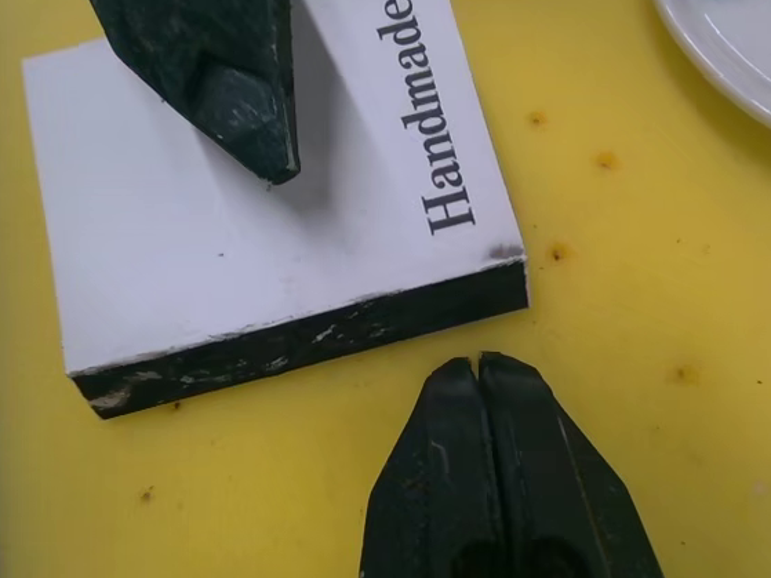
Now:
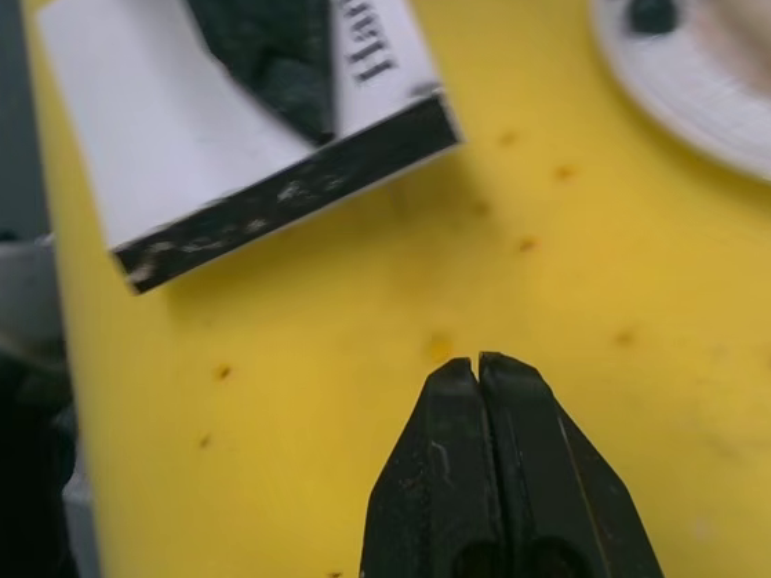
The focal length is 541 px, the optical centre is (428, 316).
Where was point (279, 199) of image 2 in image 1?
moved
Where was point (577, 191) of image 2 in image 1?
[621, 185]
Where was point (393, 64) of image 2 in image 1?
moved
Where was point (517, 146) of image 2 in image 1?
[549, 129]
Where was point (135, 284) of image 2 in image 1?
moved
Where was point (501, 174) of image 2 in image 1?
[528, 163]
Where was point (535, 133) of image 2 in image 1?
[571, 112]
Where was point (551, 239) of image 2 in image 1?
[588, 245]
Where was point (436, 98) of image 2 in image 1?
moved
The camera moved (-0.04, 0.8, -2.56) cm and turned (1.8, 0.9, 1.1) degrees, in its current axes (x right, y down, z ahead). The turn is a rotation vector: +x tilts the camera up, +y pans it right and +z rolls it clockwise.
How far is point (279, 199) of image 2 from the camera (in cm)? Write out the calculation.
Match in image 1: it moved, so can't triangulate
Depth by eye ≈ 11.9 cm
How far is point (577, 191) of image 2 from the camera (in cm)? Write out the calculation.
Match in image 1: (621, 185)
Lens distortion: small
Without the rotation = (621, 185) rotated by (-1.8, -0.9, -1.1) degrees = (608, 200)
Parallax in x = 608 − 577 = 31 px
Pixels from centre = 608 − 428 = 180 px
Depth = (focal length × move right − pixels from centre × move ahead) ÷ parallax = (541 × (-0.04) − 180 × (-2.56)) ÷ 31 = (-21.64 − (-460.8)) ÷ 31 = 439.16 ÷ 31 = 14.2 cm
